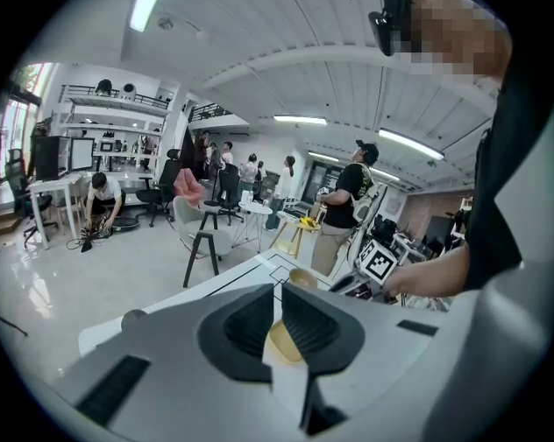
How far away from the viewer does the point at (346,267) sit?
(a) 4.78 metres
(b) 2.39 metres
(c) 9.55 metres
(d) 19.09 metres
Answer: (b) 2.39 metres
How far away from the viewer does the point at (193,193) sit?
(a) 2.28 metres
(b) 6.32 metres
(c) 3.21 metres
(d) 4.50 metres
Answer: (a) 2.28 metres
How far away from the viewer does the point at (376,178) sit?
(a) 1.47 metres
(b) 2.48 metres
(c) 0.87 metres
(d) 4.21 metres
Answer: (d) 4.21 metres
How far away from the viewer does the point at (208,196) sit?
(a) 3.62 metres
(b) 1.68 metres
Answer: (a) 3.62 metres
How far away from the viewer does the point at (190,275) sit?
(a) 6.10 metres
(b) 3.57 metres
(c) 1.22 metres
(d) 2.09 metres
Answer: (c) 1.22 metres
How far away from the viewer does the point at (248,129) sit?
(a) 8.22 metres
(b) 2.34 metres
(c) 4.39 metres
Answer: (c) 4.39 metres
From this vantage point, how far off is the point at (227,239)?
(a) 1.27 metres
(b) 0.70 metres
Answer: (a) 1.27 metres
